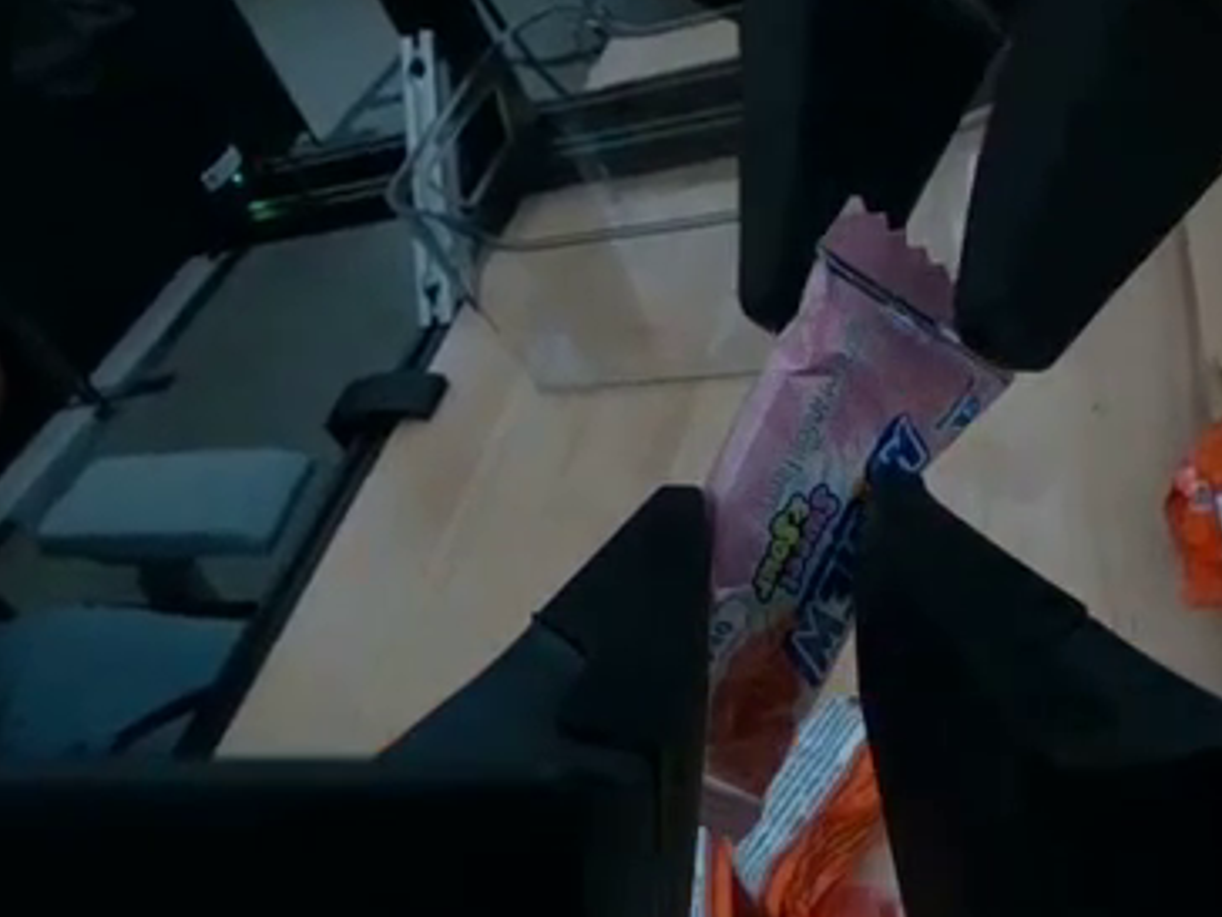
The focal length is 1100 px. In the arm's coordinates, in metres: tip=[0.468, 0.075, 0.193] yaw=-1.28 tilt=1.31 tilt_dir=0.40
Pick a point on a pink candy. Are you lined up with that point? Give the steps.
Pink candy: at (824, 482)
Where the gripper would land if lowered straight down: (751, 521)
Offset right in the image ≈ 0.008 m
Offset up in the image ≈ 0.003 m
Image right, in the arm's axes = (cos(yaw), sin(yaw)) = (cos(-1.28), sin(-1.28)) = (0.287, -0.958)
Image up, in the arm's axes = (-sin(yaw), cos(yaw)) = (0.958, 0.287)
Move = offset right × image right + offset up × image up = 0.008 × (0.287, -0.958) + 0.003 × (0.958, 0.287) = (0.005, -0.007) m
New position = tip + move = (0.468, 0.075) + (0.005, -0.007) = (0.473, 0.068) m
Length of the move = √(0.005² + (-0.007)²) = 0.009 m
Lined up (within 0.02 m)? 0.009 < 0.02, so yes
